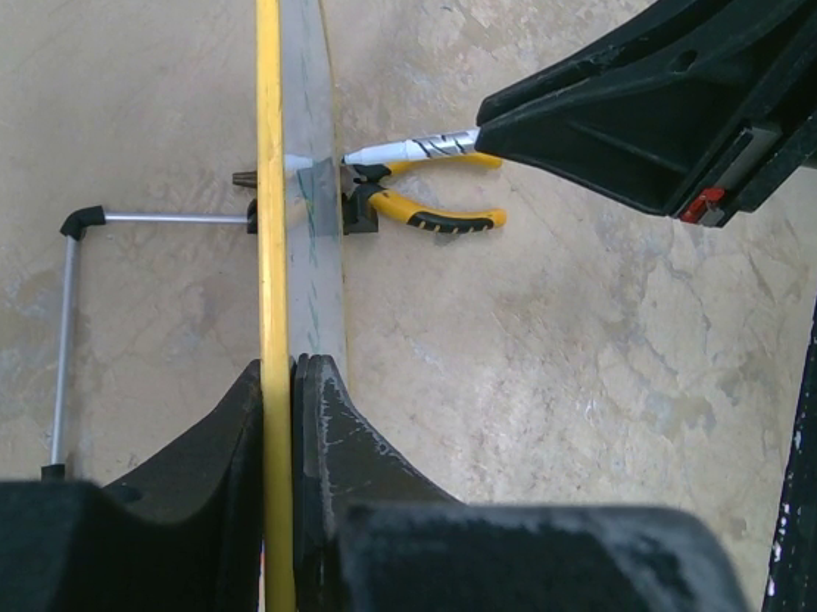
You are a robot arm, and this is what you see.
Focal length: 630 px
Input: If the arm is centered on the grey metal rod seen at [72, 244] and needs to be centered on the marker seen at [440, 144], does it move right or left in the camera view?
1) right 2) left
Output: 1) right
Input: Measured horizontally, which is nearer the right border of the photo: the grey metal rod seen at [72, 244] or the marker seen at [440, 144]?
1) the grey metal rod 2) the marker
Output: 2) the marker
